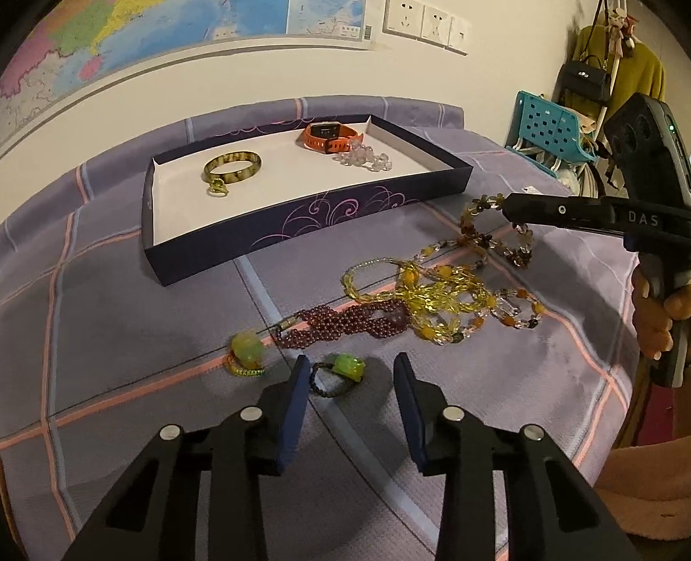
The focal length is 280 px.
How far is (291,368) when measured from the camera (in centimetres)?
12.6

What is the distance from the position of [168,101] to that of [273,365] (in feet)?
1.241

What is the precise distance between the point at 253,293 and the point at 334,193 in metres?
0.086

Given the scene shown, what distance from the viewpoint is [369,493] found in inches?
3.48

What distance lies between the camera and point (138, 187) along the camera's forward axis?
0.783 feet

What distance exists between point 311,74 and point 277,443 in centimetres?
46.8

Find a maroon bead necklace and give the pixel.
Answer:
[349, 321]

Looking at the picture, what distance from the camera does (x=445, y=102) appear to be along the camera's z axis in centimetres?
51.4

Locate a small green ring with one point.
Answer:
[218,187]

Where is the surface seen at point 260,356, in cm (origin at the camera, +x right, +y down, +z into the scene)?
(-4.1, 3.7, 12.5)

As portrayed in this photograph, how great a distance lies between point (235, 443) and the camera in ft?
0.201

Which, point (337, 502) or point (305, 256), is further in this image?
point (305, 256)

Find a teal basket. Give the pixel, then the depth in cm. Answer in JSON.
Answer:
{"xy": [551, 123], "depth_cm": 56.9}

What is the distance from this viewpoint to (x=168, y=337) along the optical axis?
0.129 m

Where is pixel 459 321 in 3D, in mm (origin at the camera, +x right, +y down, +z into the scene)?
(67, 24, 152)

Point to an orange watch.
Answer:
(329,135)

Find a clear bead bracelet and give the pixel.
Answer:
(365, 157)

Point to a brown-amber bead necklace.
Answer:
(489,241)

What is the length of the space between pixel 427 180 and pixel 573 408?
212 mm

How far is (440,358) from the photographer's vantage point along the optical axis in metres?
0.136

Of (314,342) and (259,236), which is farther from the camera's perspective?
(259,236)

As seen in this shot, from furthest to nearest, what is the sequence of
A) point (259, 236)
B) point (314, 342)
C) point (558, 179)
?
point (558, 179) → point (259, 236) → point (314, 342)

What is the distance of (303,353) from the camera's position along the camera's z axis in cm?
13.3
